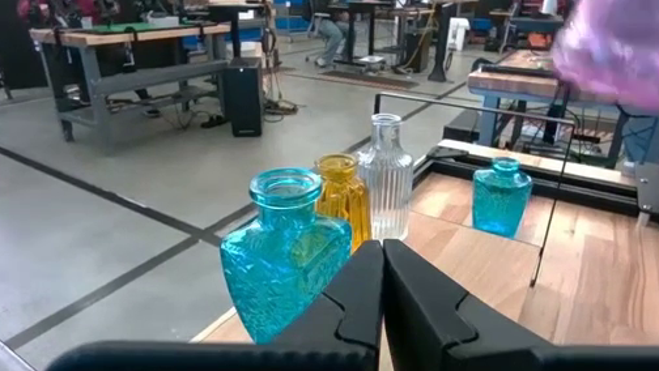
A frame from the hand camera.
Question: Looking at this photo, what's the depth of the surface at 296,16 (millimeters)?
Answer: around 5674 millimeters

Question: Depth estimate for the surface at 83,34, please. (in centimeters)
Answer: around 281.3 centimeters

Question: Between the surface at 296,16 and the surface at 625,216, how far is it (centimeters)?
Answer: around 565.9 centimeters

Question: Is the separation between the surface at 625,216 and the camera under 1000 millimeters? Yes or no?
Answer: yes

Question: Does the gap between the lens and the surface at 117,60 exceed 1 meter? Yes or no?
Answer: yes

